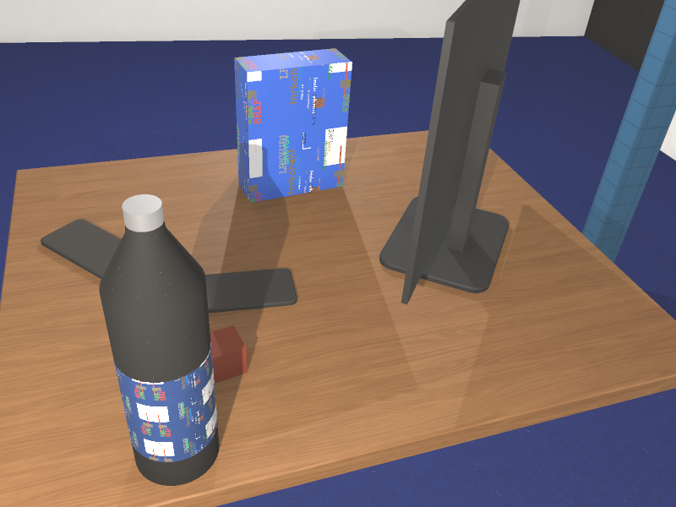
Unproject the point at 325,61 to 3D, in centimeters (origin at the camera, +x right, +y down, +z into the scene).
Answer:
(-1.9, -30.2, 100.1)

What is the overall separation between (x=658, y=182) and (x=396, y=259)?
6.601 feet

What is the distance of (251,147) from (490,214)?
16.37 inches

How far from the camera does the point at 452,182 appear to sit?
2.808 ft

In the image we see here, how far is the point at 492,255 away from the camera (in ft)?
3.232

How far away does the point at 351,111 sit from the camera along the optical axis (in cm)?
291.3

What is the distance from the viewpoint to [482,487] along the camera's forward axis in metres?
1.385

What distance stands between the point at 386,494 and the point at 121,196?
0.822m

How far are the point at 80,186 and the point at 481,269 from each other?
68.4cm

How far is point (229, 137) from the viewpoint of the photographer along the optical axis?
2632mm

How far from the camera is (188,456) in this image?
2.061 ft

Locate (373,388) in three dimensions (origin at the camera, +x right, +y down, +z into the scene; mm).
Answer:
(43, 163, 768)

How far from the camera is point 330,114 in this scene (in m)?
1.045

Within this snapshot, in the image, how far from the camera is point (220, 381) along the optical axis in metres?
0.761

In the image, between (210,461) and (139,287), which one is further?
(210,461)

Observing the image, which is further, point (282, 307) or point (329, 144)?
point (329, 144)

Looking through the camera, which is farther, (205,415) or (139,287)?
(205,415)
